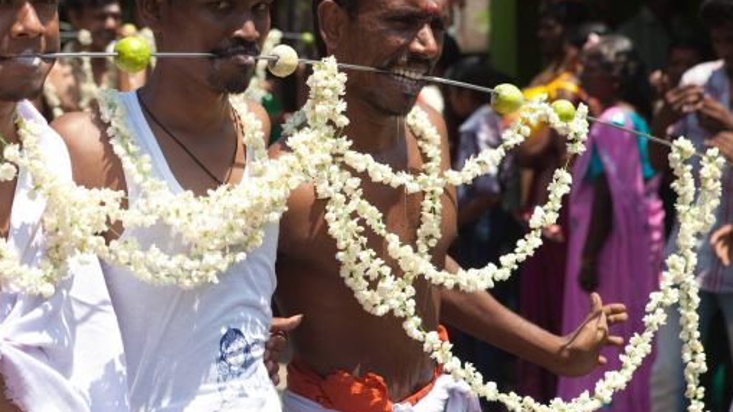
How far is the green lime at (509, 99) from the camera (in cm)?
383.0
